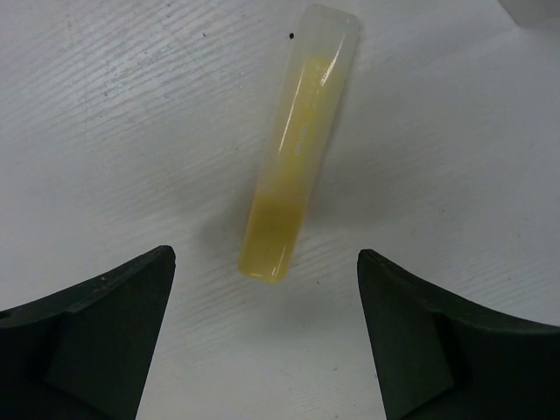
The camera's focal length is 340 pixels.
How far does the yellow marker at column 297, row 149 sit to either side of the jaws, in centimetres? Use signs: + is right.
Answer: +1.4
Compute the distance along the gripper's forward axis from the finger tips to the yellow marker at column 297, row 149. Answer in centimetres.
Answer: 2.8
